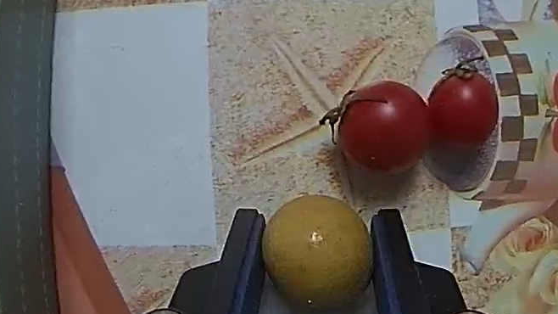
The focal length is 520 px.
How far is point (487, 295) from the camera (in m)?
0.14
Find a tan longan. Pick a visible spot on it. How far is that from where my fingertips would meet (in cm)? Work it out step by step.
Where the fingertips would meet: pixel (318, 227), depth ≈ 13.1 cm
Tan longan: pixel (318, 262), depth ≈ 10.9 cm
Ahead = object depth − fingertip depth = 10.9 − 13.1 = -2.2 cm
Right of the fingertips ≈ 0.0 cm
Down from the fingertips ≈ 0.2 cm
Straight-line distance = √(ahead² + right² + down²) = √((-2.2)² + 0.0² + 0.2²) = 2.2 cm
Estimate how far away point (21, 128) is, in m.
0.11
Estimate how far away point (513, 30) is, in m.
0.15
